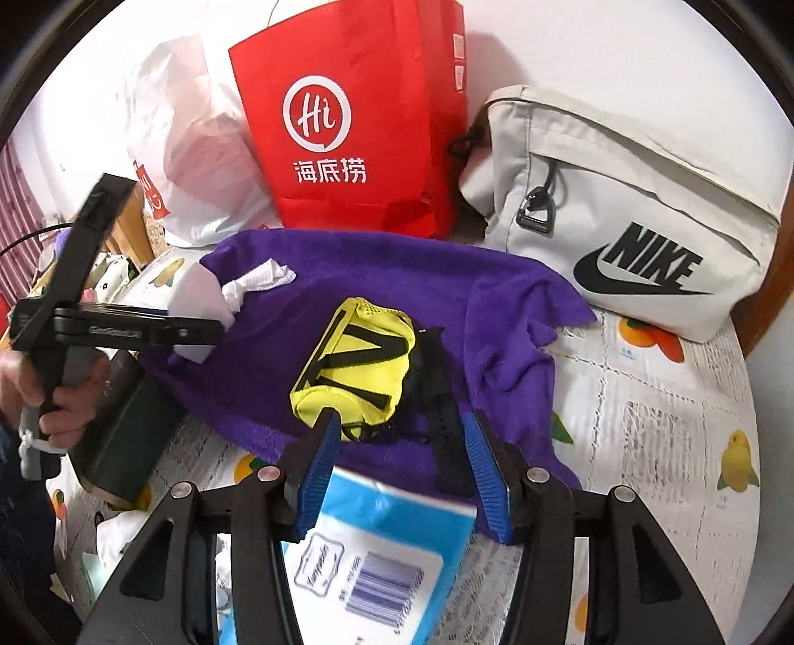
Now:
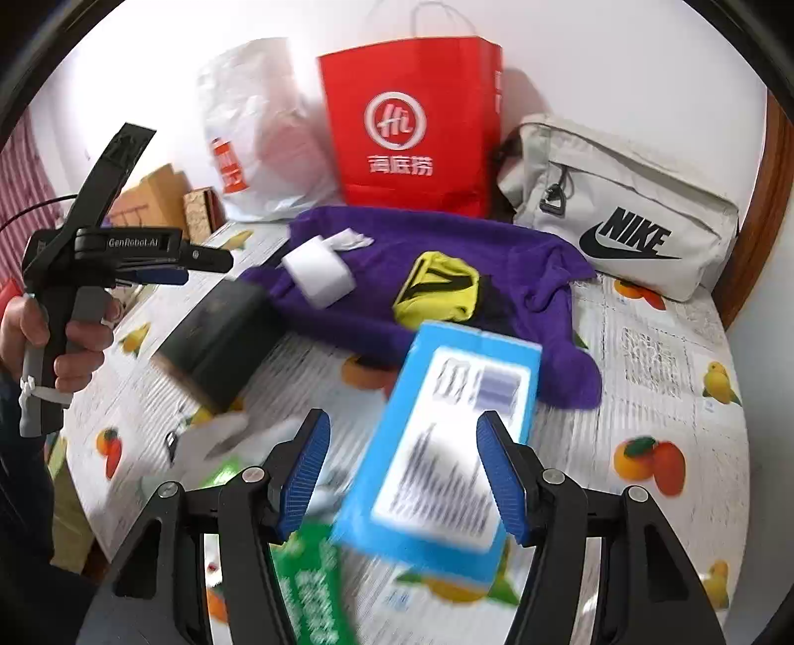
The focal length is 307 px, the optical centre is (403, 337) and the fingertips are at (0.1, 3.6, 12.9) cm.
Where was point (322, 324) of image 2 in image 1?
[211, 417]
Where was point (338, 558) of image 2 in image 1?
out of view
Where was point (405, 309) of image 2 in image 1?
[299, 403]
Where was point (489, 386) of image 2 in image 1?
[371, 582]
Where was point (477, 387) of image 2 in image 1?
[352, 582]
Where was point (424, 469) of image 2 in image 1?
out of view
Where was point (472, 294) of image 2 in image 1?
[400, 372]
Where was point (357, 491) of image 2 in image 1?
out of view
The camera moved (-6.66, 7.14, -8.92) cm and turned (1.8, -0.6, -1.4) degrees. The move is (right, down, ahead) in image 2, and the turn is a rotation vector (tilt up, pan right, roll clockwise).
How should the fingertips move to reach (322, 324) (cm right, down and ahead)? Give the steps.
Same point in image 1: (211, 417)
Lens distortion: too large to triangulate
Depth ~ 27.1 cm
Right of the camera ~ -7.3 cm
Down from the camera ~ -1.2 cm
From the fingertips = (right, down, depth) - fingertips = (-7.3, -1.2, 27.1) - (0.1, 3.6, 12.9) = (-7.4, -4.8, 14.2) cm
Would the fingertips close on that exact spot? no
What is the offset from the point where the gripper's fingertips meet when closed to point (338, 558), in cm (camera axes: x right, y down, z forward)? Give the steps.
Same point in image 1: out of view, so can't triangulate
Depth ~ 15.0 cm
Right of the camera ~ -4.0 cm
Down from the camera ~ 13.7 cm
From the fingertips = (right, down, depth) - fingertips = (-4.0, 13.7, 15.0) - (0.1, 3.6, 12.9) = (-4.1, 10.1, 2.1) cm
Would the fingertips close on that exact spot? no
